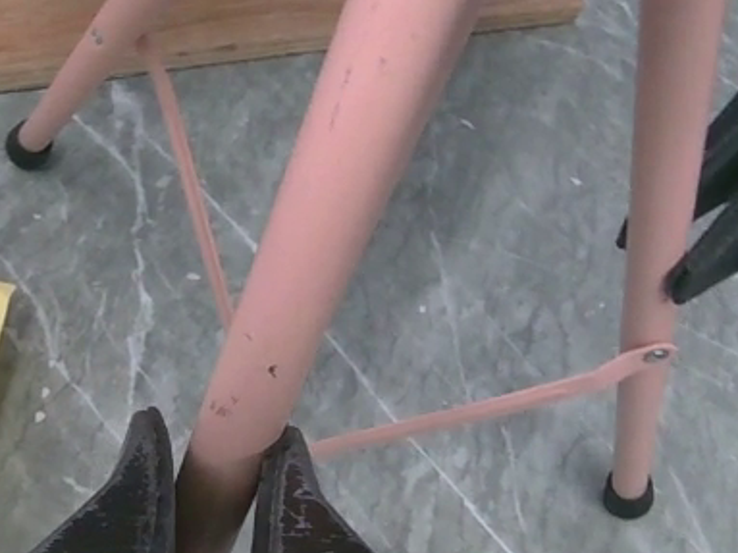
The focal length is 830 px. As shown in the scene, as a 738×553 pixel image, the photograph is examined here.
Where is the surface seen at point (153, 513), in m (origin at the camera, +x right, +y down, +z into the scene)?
(-0.026, 0.028, 0.094)

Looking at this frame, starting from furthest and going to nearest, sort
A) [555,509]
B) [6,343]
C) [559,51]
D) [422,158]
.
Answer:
[559,51], [422,158], [555,509], [6,343]

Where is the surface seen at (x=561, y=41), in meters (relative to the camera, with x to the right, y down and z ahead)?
(0.116, -0.143, 0.539)

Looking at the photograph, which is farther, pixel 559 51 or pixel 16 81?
pixel 559 51

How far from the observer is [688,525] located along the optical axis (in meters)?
0.38

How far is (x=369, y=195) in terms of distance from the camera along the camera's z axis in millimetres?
112

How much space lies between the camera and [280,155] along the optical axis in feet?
1.39

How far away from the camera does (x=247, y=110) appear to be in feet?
1.42

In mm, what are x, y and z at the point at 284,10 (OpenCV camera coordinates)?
(-48, -145, 464)

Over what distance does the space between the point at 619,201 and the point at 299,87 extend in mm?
184

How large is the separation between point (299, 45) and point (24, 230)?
187 millimetres

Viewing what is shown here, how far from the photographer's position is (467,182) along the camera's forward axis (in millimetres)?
450

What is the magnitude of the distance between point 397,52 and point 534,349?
1.024 feet

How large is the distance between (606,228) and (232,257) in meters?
0.20

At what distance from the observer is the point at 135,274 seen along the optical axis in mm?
361

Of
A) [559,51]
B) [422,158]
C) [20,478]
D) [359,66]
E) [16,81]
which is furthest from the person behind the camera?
[559,51]

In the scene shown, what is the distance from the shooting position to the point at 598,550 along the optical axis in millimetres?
355

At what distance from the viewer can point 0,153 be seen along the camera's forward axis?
374 millimetres

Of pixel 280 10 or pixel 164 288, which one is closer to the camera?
pixel 164 288

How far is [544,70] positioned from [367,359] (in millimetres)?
239

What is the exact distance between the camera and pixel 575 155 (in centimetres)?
48.5

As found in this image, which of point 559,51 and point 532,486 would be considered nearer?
point 532,486

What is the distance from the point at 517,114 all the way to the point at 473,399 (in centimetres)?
18.8
